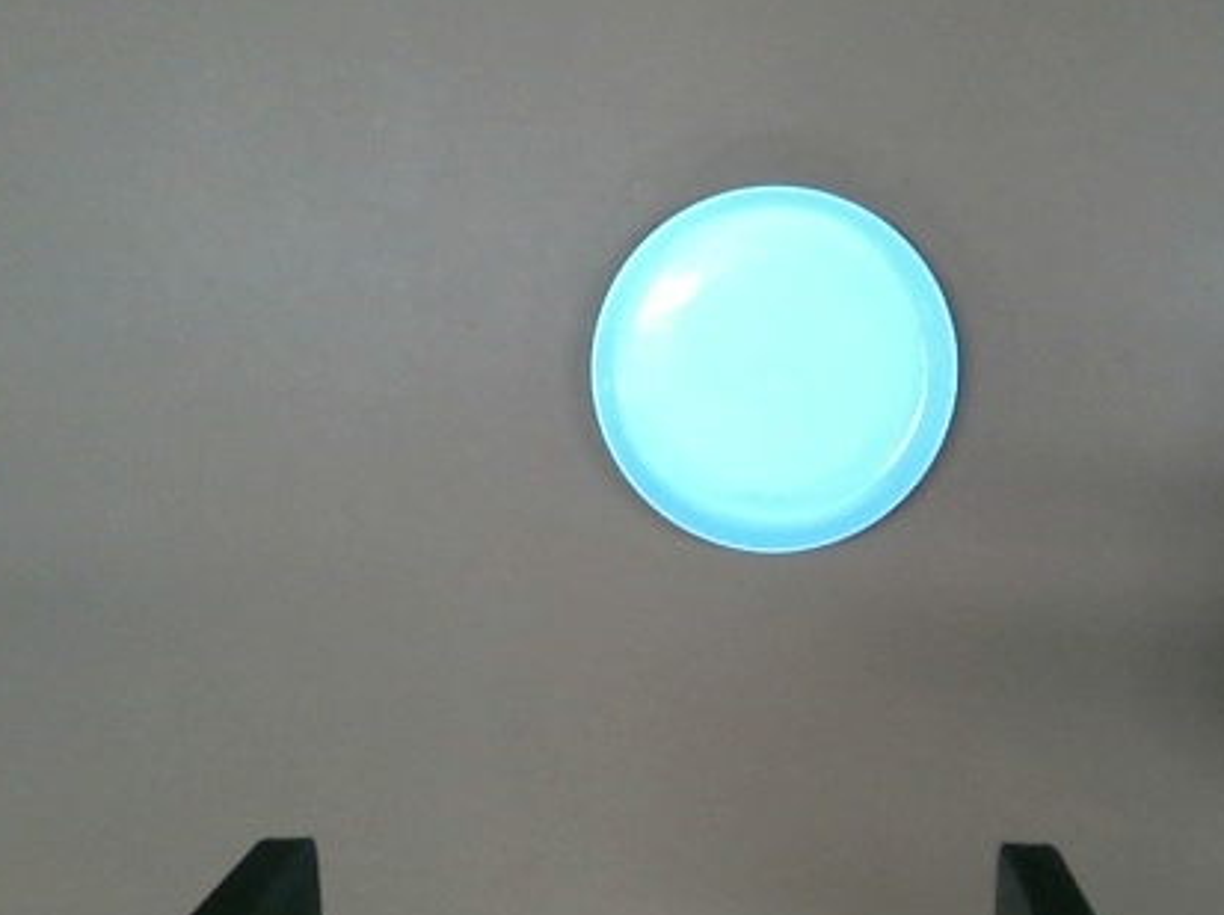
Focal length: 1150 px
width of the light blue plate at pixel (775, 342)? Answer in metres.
Roughly 0.185m.
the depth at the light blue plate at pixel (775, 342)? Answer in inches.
Roughly 23.4in.
